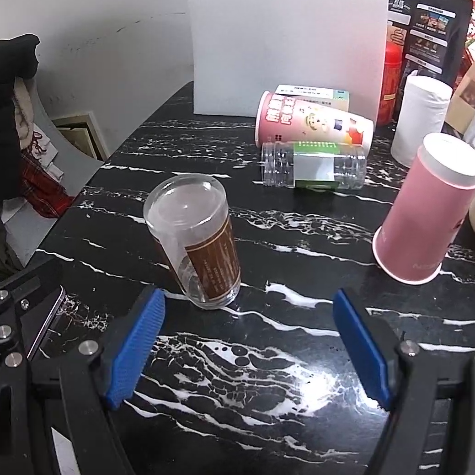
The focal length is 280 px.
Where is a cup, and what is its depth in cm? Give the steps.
Pixel: (187, 210)
Opposite edges: (159, 249), (232, 235)
Apparent size = √((232 - 159)² + (249 - 235)²) = 74 px
Physical size ≈ 5.4 cm
Depth = focal length × physical size / apparent size = 280 × 5.4 / 74 = 20.4 cm
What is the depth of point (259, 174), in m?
0.393
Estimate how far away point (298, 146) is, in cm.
33.1
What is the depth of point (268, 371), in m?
0.214
